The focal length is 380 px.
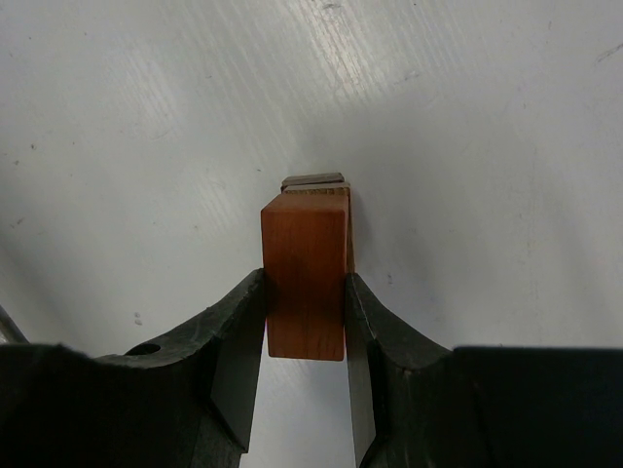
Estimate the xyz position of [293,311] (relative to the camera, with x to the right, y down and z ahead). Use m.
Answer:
(-0.010, 0.030, 0.141)

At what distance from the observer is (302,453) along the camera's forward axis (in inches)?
10.27

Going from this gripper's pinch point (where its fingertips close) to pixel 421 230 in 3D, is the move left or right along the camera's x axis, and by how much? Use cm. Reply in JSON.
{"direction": "right", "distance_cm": 6.1}

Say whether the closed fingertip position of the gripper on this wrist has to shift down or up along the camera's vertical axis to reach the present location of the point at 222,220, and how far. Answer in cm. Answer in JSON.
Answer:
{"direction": "up", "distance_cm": 2.5}

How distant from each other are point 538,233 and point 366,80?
0.121m

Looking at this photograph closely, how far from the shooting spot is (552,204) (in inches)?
7.74

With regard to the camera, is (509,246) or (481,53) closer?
(481,53)

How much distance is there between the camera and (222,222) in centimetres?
21.8

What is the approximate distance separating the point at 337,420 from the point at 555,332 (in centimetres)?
14.4

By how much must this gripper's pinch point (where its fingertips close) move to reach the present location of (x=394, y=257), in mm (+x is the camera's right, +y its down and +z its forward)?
(47, -4, 64)

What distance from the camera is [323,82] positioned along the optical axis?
0.190m

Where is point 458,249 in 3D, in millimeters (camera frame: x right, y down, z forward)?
(76, 10, 208)

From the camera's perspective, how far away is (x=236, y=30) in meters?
0.187

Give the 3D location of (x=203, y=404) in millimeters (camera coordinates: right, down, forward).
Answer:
(-22, 32, 70)

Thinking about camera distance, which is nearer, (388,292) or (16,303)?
(388,292)

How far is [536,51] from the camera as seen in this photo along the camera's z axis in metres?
0.177

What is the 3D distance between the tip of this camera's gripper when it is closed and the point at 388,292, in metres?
0.086

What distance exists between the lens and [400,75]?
186mm

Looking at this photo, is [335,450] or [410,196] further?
[335,450]

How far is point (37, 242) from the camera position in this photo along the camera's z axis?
0.767ft

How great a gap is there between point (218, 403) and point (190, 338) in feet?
0.048

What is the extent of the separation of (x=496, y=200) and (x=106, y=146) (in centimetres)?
21.4

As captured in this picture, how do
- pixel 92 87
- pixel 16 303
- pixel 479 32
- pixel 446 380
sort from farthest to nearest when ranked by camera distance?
pixel 16 303, pixel 92 87, pixel 479 32, pixel 446 380

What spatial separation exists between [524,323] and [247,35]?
0.215 meters

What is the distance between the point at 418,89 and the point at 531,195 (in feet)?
0.263

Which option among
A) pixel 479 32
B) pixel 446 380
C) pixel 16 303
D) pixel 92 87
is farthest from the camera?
pixel 16 303

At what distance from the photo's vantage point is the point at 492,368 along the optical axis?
0.109 ft
